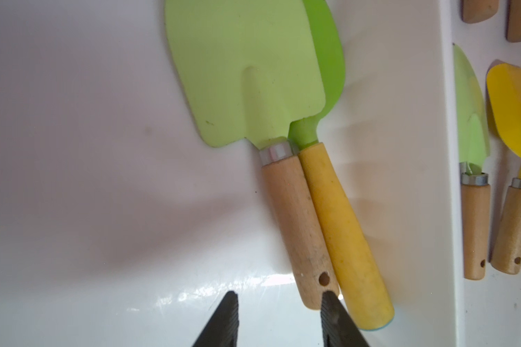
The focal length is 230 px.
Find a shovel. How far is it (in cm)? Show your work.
Location: (511, 91)
Endpoints: (515, 66), (520, 268)
Apparent span = √((520 - 515)² + (268 - 66)²) = 202 px
True span ≈ 18.1 cm
Distance = focal length × true span / apparent span = 230 × 18.1 / 202 = 20.6 cm
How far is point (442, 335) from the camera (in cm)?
11.4
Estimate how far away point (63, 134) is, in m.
0.101
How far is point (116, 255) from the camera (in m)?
0.112
